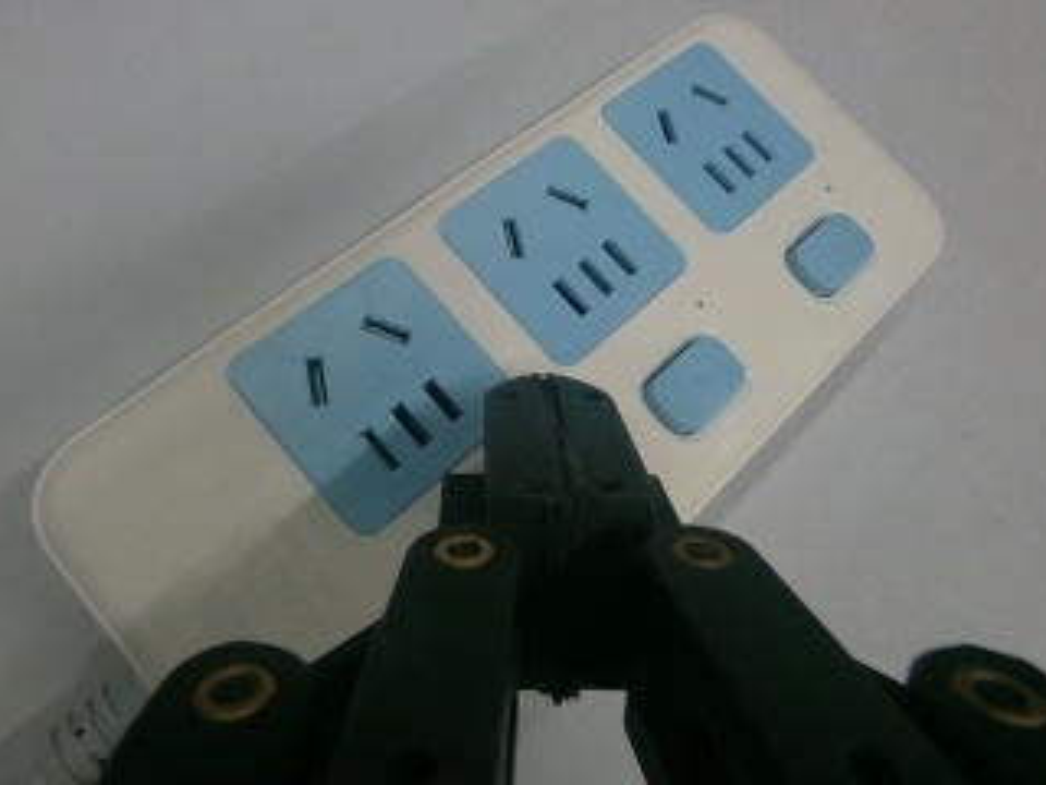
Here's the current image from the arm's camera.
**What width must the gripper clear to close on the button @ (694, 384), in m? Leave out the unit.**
0.012

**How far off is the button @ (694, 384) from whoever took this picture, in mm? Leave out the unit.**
123

